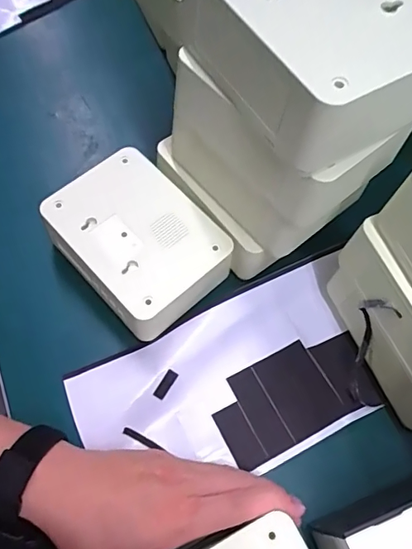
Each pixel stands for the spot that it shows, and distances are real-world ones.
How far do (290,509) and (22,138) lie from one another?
43.5 centimetres

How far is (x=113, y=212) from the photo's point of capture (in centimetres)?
38.3

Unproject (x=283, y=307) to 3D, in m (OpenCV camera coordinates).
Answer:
(0.066, 0.028, 0.407)

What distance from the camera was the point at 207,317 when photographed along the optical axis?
0.394 m

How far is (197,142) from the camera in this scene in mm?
352

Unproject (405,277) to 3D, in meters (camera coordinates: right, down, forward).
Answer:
(0.129, 0.002, 0.309)

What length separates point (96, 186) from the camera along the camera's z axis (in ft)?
1.290

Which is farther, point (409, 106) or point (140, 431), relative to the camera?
point (140, 431)

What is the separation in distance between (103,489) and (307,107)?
0.832 feet

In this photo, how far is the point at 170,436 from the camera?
14.53 inches

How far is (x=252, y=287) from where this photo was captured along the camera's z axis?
407 millimetres

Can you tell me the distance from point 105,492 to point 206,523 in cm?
6.6

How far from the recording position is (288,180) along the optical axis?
0.288m

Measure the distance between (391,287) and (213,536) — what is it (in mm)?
200

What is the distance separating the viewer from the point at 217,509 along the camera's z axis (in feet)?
0.986

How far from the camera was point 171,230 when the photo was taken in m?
0.382

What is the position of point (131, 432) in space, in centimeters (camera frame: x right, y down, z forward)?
(-5.8, 12.2, 36.3)

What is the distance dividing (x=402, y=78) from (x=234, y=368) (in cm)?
24.6

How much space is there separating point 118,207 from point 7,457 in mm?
202

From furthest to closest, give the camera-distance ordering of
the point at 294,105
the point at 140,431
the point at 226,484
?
the point at 140,431 → the point at 226,484 → the point at 294,105

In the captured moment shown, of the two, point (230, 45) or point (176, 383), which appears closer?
point (230, 45)

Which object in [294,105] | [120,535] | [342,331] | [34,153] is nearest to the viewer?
[294,105]

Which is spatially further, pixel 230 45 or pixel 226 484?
pixel 226 484
